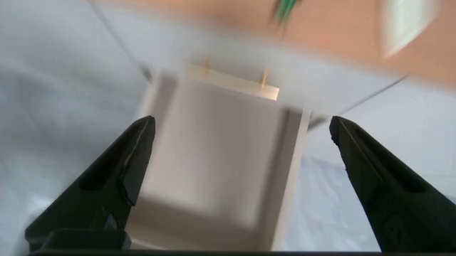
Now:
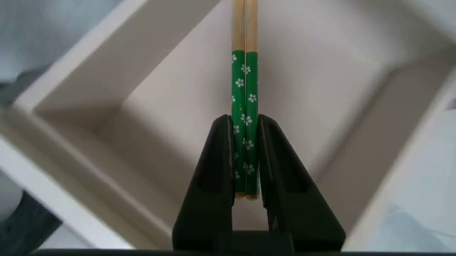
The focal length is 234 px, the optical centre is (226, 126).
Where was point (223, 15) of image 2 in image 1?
[179, 119]
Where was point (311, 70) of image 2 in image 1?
[244, 128]
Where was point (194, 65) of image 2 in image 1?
[175, 157]
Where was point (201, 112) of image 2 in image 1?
[191, 182]
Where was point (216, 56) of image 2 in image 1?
[186, 146]
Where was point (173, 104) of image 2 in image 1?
[173, 185]
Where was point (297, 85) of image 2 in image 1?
[241, 140]
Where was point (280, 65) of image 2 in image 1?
[225, 132]
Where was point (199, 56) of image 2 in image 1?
[176, 150]
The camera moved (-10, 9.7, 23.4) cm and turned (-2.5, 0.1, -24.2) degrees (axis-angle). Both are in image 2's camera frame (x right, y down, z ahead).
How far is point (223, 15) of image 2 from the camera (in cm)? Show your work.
Same point in image 1: (179, 119)
Lens distortion: small
Without the rotation = (179, 119) rotated by (2.5, -0.1, 24.2) degrees = (188, 90)
Shift in y = 90 - 15 = 75 px
Pixels from centre = 90 - 126 = -36 px
Depth = (focal length * move down - pixels from centre * move ahead) / shift = (234 * 9.7 - (-36) * 23.4) / 75 = (2269.8 - (-842.4)) / 75 = 3112.2 / 75 = 41.5 cm
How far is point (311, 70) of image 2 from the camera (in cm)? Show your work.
Same point in image 1: (244, 128)
Lens distortion: small
Without the rotation = (244, 128) rotated by (2.5, -0.1, 24.2) degrees = (243, 125)
Shift in x = 243 - 311 = -68 px
Pixels from centre = 243 - 226 = 17 px
Depth = (focal length * move right - pixels from centre * move ahead) / shift = (234 * (-10) - 17 * 23.4) / (-68) = (-2340 - 397.8) / (-68) = -2737.8 / (-68) = 40.3 cm
